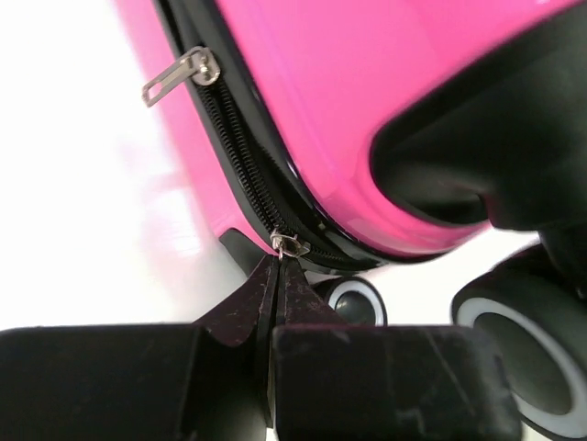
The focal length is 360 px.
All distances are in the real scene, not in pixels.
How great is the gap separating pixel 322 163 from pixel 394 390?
106 millimetres

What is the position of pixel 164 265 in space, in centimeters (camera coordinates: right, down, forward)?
(-8.5, 3.0, 22.9)

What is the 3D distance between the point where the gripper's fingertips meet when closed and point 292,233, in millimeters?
11

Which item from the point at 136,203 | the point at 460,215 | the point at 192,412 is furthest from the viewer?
the point at 136,203

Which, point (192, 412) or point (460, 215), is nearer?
point (192, 412)

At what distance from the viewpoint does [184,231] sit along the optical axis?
0.791 ft

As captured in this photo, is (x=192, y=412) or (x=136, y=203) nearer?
(x=192, y=412)

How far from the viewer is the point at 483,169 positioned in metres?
0.103

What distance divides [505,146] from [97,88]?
0.830 feet

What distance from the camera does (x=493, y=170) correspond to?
0.102 metres

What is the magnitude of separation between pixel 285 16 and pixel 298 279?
0.090m

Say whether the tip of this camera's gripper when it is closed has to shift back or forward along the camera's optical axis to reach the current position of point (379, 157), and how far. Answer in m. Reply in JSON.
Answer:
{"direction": "back", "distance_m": 0.032}

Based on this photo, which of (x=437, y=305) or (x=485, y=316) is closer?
(x=485, y=316)

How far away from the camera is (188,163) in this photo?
0.245 meters

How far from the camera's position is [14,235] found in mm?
200

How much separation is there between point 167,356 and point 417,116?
96 millimetres

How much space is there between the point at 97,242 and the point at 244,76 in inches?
5.80

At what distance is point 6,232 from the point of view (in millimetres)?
199

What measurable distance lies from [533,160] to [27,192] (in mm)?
249

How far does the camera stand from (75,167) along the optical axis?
0.224m

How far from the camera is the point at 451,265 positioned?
13.21 inches

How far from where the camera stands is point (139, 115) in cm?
25.1

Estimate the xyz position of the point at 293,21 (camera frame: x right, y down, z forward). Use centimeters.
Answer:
(-0.1, -6.7, 12.2)

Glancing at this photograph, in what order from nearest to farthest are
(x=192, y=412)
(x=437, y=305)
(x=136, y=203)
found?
(x=192, y=412) → (x=136, y=203) → (x=437, y=305)

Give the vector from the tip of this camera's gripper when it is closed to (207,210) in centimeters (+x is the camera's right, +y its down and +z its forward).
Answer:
(-5.5, -2.1, 9.4)

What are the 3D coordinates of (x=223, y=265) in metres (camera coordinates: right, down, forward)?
(-0.050, 0.033, 0.245)

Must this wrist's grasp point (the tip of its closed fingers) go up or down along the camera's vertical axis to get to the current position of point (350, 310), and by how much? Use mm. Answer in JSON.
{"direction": "down", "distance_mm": 49}
